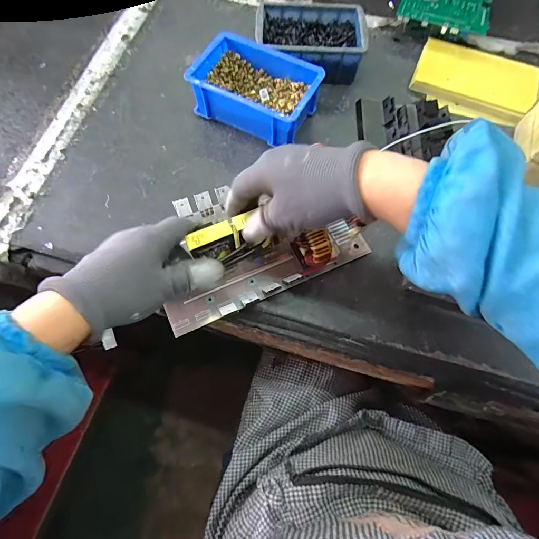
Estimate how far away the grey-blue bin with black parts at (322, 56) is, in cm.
47.7
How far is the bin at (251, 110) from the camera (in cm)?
43.6
